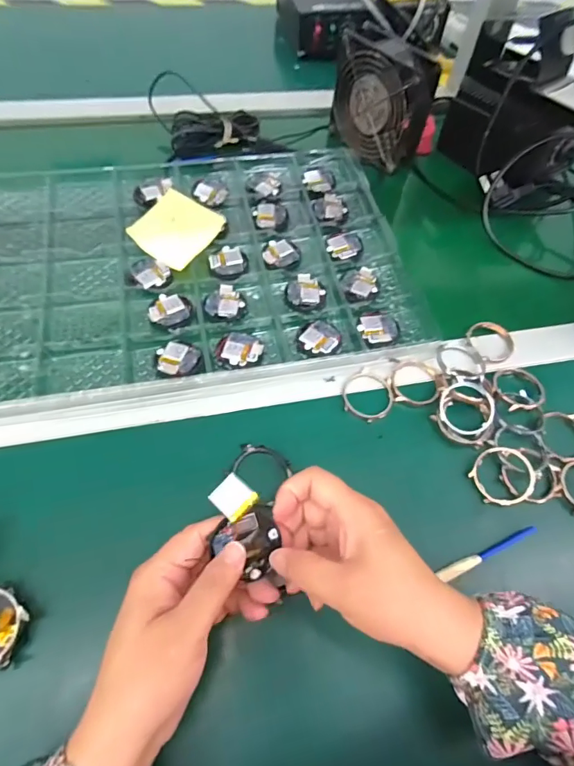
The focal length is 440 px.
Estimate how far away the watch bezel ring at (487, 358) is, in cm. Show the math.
Edge pixels: (473, 324), (508, 359)
True size ~ 4.8 cm
Apparent size = sqrt((508 - 473)**2 + (359 - 324)**2) = 49 px
Distance = focal length * true size / apparent size = 440 * 4.8 / 49 = 43.1 cm
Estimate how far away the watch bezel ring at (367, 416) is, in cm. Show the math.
Edge pixels: (367, 369), (367, 422)
True size ~ 4.7 cm
Apparent size = 422 - 369 = 53 px
Distance = focal length * true size / apparent size = 440 * 4.7 / 53 = 39.0 cm
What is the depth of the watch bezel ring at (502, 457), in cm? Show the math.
Edge pixels: (467, 476), (536, 476)
True size ~ 5.6 cm
Apparent size = 536 - 467 = 69 px
Distance = focal length * true size / apparent size = 440 * 5.6 / 69 = 35.7 cm
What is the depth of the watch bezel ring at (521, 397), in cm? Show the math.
Edge pixels: (493, 390), (545, 391)
True size ~ 4.6 cm
Apparent size = sqrt((545 - 493)**2 + (391 - 390)**2) = 52 px
Distance = focal length * true size / apparent size = 440 * 4.6 / 52 = 38.9 cm
